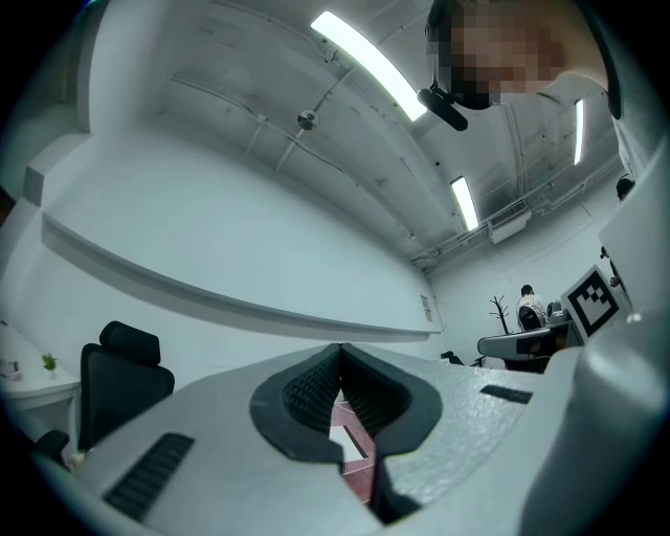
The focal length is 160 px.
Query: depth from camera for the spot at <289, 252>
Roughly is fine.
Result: Approx. 1.3 meters
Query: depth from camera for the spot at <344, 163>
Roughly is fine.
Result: Approx. 2.0 meters
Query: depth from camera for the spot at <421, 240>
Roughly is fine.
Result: Approx. 3.3 meters
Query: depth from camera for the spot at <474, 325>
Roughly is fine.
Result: Approx. 2.8 meters
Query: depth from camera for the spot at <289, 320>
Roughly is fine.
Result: Approx. 1.2 meters
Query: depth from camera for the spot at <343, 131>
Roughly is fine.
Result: Approx. 1.6 meters
